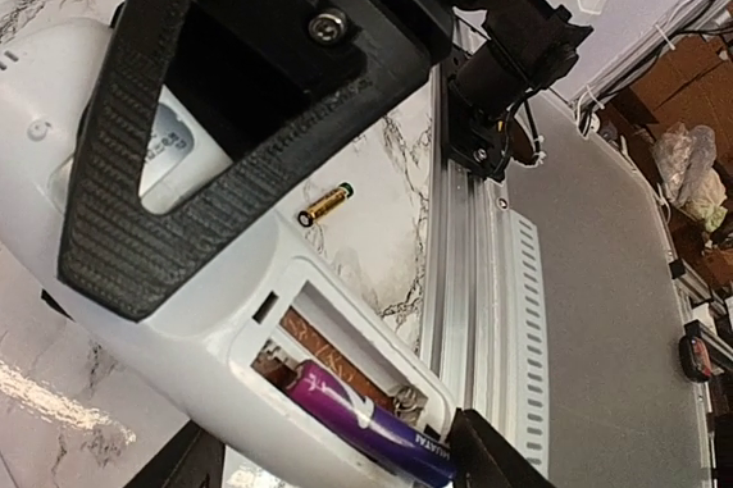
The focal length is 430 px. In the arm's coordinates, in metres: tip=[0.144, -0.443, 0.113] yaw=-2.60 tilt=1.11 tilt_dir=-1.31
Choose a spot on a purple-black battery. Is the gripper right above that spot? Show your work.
Purple-black battery: at (368, 422)
Spot straight below the gripper: (335, 434)
Error right in the image ≈ -0.003 m
Error up in the image ≈ 0.001 m
Image right, in the arm's axes = (cos(yaw), sin(yaw)) = (cos(-2.60), sin(-2.60)) = (-0.857, -0.516)
Image up, in the arm's axes = (-sin(yaw), cos(yaw)) = (0.516, -0.857)
Move = error right * image right + error up * image up = -0.003 * (-0.857, -0.516) + 0.001 * (0.516, -0.857) = (0.003, 0.001) m
New position = tip + move = (0.144, -0.443) + (0.003, 0.001) = (0.147, -0.442) m
Length of the move = sqrt(0.003^2 + 0.001^2) = 0.003 m
Lined up (within 0.02 m)? 0.003 < 0.02, so yes
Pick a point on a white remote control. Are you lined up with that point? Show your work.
White remote control: at (17, 188)
Spot straight below the gripper: (335, 434)
Error right in the image ≈ -0.074 m
Error up in the image ≈ 0.025 m
Image right, in the arm's axes = (cos(yaw), sin(yaw)) = (cos(-2.60), sin(-2.60)) = (-0.857, -0.516)
Image up, in the arm's axes = (-sin(yaw), cos(yaw)) = (0.516, -0.857)
Move = error right * image right + error up * image up = -0.074 * (-0.857, -0.516) + 0.025 * (0.516, -0.857) = (0.076, 0.017) m
New position = tip + move = (0.144, -0.443) + (0.076, 0.017) = (0.220, -0.426) m
Length of the move = sqrt(0.076^2 + 0.017^2) = 0.078 m
Lined up (within 0.02 m)? 0.078 >= 0.02, so no
